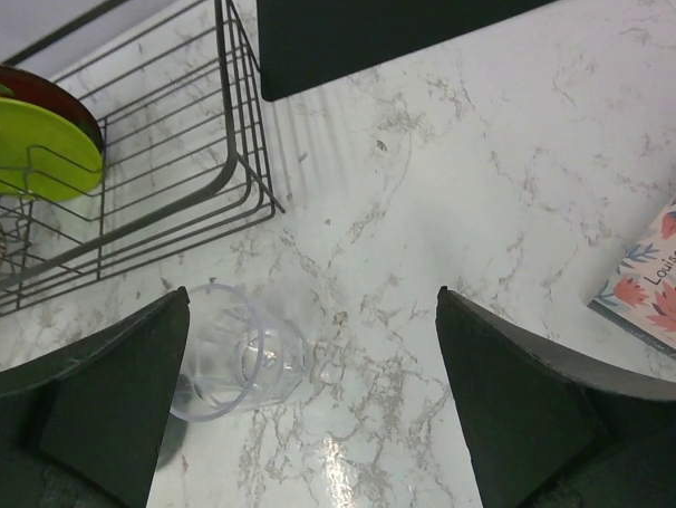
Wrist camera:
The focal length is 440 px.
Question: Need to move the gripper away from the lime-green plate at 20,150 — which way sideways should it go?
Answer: right

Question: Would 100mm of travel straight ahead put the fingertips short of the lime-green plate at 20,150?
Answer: yes

